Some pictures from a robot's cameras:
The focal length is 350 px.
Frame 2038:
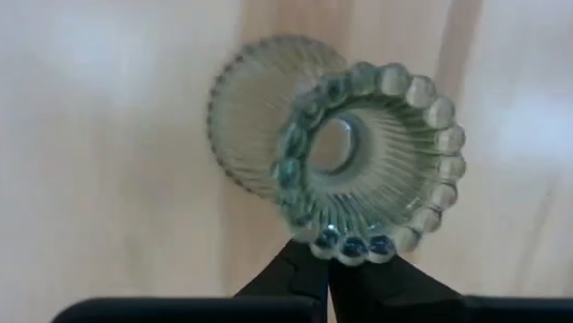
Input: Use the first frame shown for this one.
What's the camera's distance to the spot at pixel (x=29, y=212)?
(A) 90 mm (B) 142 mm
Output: (B)
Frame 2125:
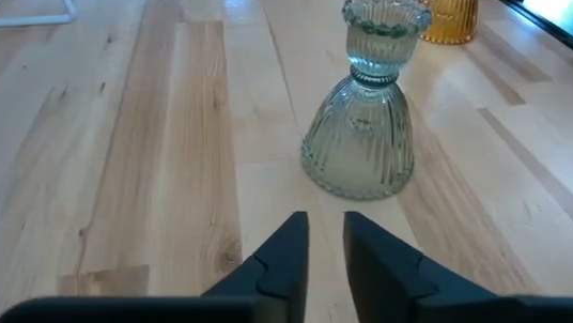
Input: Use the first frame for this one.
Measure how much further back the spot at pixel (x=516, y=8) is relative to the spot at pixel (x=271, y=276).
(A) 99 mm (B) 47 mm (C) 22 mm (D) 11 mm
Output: (A)
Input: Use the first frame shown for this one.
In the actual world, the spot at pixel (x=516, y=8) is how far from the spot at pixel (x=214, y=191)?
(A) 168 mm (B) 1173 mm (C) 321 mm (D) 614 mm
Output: (A)
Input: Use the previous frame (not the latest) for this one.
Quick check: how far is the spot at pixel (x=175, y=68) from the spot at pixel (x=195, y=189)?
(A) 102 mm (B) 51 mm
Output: (B)
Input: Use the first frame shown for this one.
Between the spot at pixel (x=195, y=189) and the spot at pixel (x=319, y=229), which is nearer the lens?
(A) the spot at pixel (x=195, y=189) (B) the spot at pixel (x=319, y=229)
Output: (B)
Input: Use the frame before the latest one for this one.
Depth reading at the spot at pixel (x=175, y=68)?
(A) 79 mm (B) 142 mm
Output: (B)
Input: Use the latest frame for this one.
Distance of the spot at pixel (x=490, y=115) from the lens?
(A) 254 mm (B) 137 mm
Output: (A)
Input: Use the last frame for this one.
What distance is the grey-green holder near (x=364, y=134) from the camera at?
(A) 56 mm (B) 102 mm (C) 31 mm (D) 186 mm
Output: (D)
